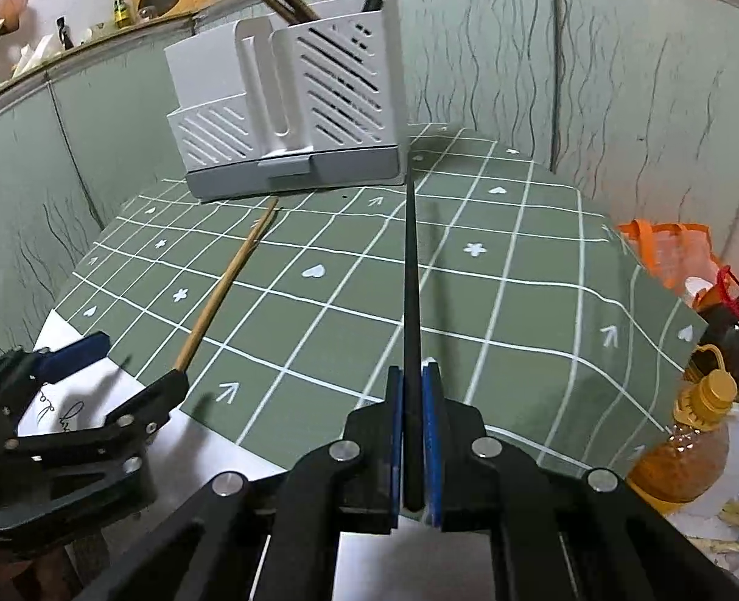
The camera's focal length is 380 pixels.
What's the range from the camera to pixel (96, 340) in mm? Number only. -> 194
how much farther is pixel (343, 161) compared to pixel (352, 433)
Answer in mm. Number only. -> 236
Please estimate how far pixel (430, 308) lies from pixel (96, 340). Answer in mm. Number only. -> 215
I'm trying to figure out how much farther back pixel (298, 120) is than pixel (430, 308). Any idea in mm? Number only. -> 97
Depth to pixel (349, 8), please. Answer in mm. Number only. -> 285
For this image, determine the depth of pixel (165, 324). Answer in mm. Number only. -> 242
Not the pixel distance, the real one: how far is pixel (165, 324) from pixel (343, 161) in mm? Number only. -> 208
